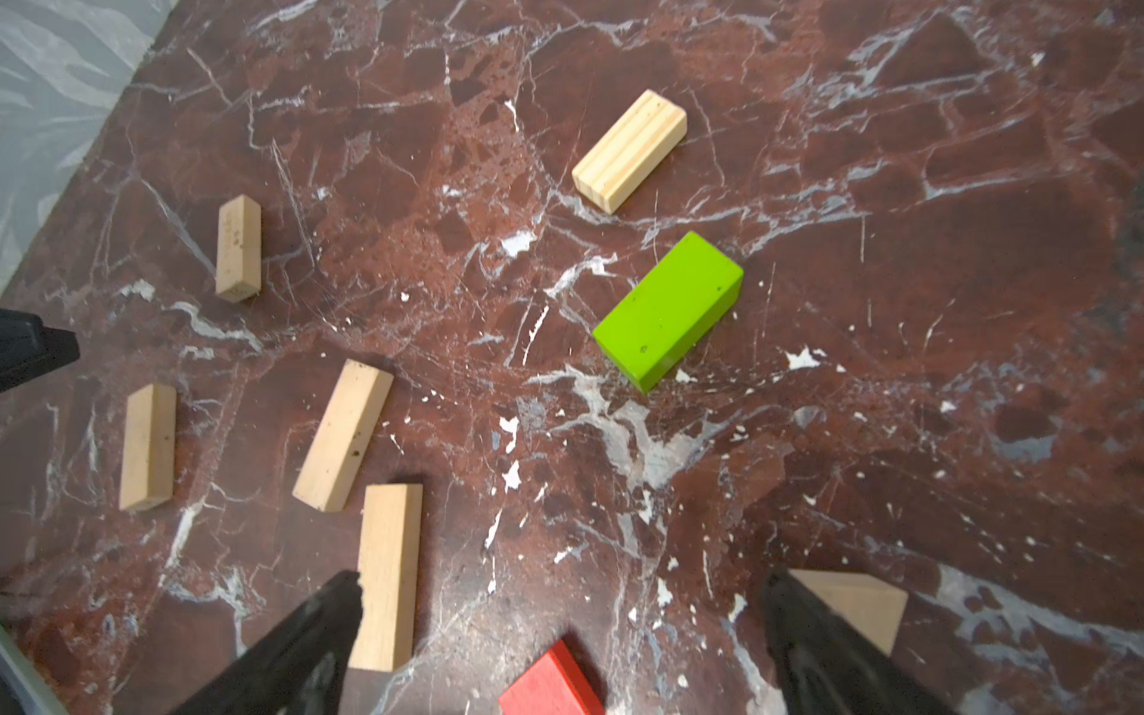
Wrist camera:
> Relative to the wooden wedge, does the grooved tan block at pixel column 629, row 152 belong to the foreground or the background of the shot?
The background
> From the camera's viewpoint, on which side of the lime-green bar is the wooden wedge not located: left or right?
Left
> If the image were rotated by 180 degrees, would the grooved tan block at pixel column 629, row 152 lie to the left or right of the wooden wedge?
Right
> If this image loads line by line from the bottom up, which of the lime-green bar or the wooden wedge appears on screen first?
The wooden wedge
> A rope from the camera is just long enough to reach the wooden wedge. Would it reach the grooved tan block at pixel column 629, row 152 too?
No
